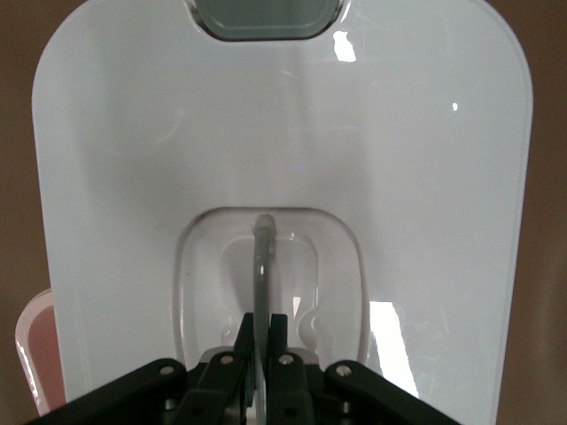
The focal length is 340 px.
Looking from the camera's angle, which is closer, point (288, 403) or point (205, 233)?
point (288, 403)

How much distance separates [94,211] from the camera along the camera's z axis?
0.168 metres

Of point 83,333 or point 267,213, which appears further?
point 83,333

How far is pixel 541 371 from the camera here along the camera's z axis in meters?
0.439

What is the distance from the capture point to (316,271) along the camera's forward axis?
0.541 ft

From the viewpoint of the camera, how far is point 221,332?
0.575ft

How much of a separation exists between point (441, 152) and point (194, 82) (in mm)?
113

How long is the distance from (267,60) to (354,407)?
135mm

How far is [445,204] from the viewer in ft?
0.504

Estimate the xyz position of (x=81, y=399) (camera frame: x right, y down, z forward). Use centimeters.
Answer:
(-5.8, 5.2, 9.7)

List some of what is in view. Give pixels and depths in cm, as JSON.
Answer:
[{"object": "box", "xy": [41, 355], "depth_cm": 29.8}, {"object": "lid", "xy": [133, 176], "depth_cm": 16.3}]

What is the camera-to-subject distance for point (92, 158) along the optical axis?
163 mm

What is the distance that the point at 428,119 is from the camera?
14.8cm

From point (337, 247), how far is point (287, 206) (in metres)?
0.031

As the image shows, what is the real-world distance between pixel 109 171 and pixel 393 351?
163 mm

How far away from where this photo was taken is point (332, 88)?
0.484 ft

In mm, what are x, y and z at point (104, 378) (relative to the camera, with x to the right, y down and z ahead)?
(-100, 90, 188)
